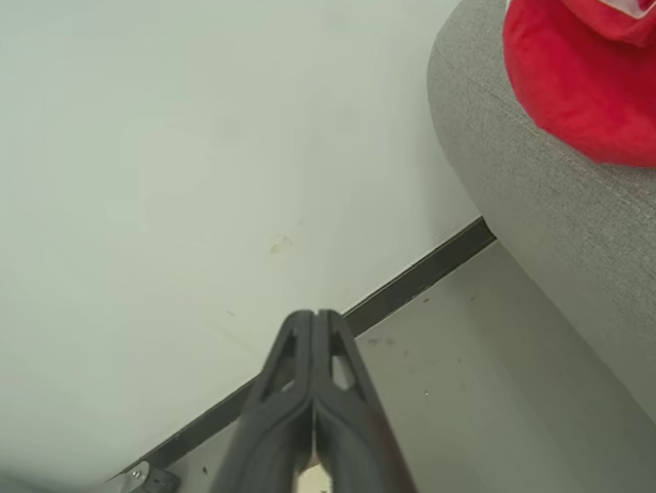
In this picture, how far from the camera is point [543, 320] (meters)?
Roughly 0.591 m.
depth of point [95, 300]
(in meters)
0.669 m.
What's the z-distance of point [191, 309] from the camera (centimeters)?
That's 70.1 cm.
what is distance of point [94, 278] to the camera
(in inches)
Maybe 25.6 in.
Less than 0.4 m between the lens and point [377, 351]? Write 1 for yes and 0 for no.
0
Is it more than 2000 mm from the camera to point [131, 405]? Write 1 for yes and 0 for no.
0
